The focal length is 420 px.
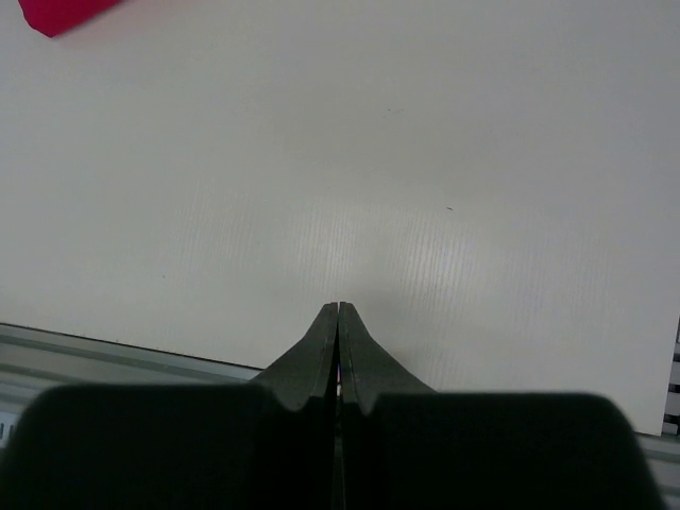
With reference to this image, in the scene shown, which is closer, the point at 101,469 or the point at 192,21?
the point at 101,469

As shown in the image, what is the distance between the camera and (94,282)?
42.5 centimetres

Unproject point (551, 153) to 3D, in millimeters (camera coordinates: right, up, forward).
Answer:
(198, 97, 388)

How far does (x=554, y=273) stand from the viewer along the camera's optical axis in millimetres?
387

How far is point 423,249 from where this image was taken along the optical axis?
15.77 inches

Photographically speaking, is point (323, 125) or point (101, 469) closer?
point (101, 469)

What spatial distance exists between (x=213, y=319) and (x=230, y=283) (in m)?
0.041

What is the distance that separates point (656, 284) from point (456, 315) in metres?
0.184

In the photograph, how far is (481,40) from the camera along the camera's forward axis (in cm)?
40.2

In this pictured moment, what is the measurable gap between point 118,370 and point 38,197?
20.1 centimetres

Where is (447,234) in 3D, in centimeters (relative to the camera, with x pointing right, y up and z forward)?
(10.1, 2.1, 39.7)

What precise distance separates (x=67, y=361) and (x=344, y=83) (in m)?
0.408

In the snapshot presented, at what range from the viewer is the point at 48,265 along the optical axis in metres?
0.429

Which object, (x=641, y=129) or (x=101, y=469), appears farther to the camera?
(x=641, y=129)

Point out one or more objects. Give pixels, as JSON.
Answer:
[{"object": "shirt", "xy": [58, 13]}]

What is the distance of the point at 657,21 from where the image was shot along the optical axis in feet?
1.256

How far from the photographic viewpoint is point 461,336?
1.305ft

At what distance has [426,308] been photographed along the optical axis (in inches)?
15.85
